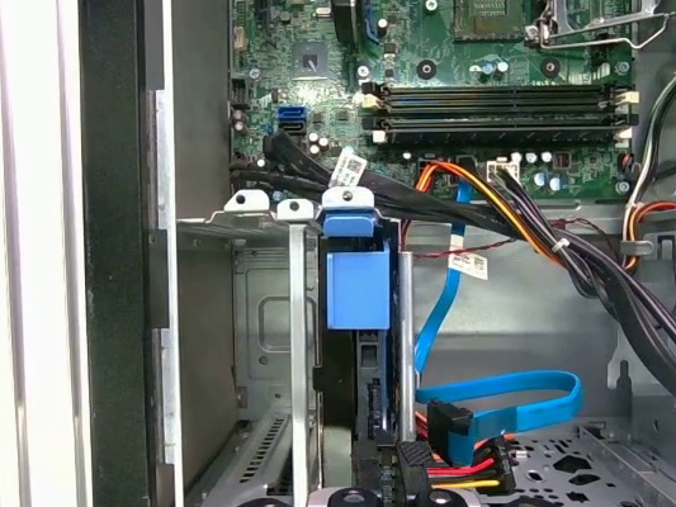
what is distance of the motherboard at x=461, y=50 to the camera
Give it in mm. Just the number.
308
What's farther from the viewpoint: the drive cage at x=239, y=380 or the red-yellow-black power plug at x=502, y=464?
drive cage
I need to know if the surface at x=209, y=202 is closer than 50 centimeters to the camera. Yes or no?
yes
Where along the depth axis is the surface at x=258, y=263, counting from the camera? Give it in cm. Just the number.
32.5
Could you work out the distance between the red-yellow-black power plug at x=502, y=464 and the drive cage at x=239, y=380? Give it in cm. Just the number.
19.4
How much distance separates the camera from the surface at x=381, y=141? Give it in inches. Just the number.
11.6
